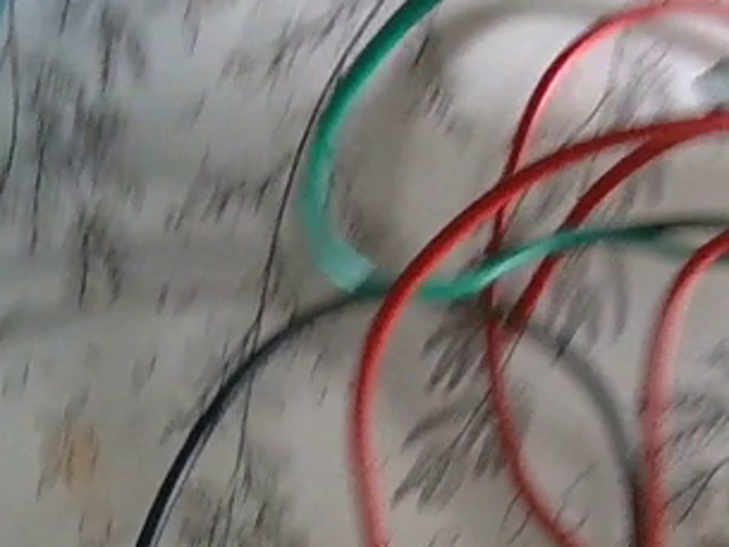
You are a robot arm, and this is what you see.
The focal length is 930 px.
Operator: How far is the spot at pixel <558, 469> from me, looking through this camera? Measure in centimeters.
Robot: The camera is 18 cm from the spot at pixel <558, 469>.
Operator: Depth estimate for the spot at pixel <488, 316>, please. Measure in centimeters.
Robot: It's about 18 cm away.
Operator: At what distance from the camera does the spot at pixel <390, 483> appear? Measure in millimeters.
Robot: Depth: 176 mm.
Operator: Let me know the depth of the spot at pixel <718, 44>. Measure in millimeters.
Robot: The spot at pixel <718, 44> sits about 200 mm away.
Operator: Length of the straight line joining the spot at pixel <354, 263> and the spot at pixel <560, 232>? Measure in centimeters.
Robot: That's roughly 4 cm.
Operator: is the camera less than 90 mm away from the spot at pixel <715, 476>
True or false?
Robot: false
